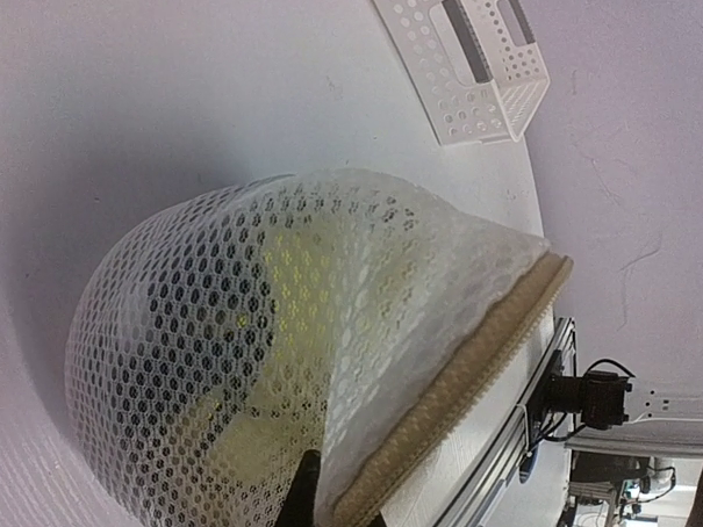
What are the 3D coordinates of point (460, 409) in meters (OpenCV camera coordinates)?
(0.023, 0.030, 0.076)

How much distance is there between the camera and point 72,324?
14.2cm

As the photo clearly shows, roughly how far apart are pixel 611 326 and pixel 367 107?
0.66 m

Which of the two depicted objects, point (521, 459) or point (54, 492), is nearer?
point (54, 492)

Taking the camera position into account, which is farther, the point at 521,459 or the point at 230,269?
the point at 521,459

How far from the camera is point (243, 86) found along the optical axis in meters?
0.22

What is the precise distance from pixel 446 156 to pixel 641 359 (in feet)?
2.00

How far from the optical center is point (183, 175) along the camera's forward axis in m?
0.19

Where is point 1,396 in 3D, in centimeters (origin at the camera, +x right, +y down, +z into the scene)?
(-14.7, 5.7, 11.5)

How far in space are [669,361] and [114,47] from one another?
914mm

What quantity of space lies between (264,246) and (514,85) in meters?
0.56

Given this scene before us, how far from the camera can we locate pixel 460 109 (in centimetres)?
34.7

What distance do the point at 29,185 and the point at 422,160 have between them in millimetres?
316

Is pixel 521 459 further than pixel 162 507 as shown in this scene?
Yes

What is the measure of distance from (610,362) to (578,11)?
0.67 m

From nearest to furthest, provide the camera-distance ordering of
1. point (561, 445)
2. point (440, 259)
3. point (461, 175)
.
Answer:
point (440, 259) → point (461, 175) → point (561, 445)

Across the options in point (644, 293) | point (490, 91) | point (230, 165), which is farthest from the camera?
point (644, 293)

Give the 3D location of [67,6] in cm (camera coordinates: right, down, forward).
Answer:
(-14.3, -13.3, 13.6)

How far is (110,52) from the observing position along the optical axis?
15.7 centimetres

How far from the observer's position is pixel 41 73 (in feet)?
0.43

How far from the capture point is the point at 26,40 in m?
0.12

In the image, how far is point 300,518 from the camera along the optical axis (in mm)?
63

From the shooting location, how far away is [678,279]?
1.810ft
